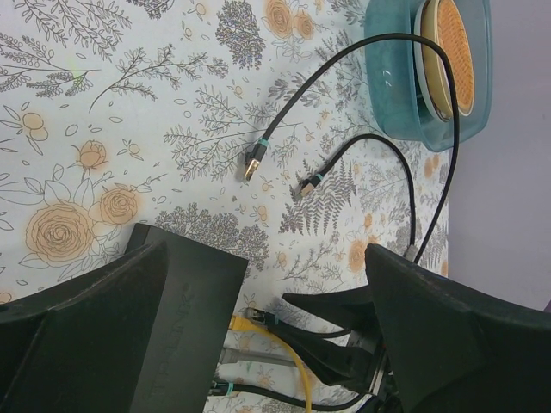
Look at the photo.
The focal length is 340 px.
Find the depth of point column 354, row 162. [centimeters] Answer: I'd say 45.6 cm.
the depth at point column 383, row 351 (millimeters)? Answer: I'd estimate 251 mm.
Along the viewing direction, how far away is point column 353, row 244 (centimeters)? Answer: Looks like 46.4 cm.
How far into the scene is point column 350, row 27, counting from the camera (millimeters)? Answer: 436 mm, roughly.
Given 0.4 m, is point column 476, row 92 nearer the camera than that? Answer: no
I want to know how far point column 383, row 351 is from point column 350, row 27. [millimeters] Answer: Roughly 390 mm in a straight line.
